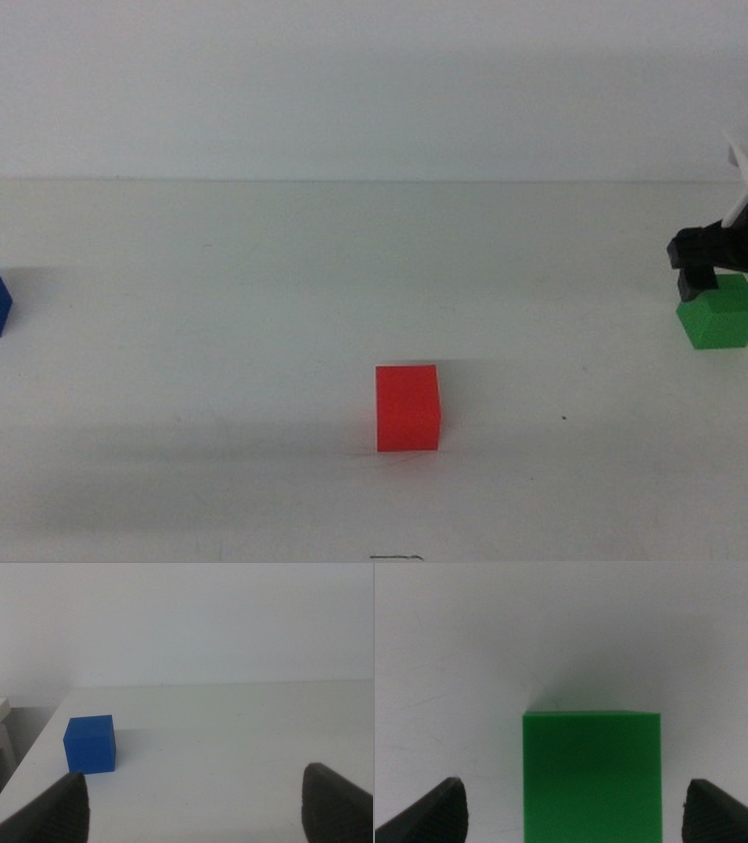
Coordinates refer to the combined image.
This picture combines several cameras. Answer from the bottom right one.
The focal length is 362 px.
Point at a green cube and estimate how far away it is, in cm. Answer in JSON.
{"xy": [591, 779], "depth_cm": 12.6}
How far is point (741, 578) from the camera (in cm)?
17.8
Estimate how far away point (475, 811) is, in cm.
17.0
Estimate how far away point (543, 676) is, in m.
0.172
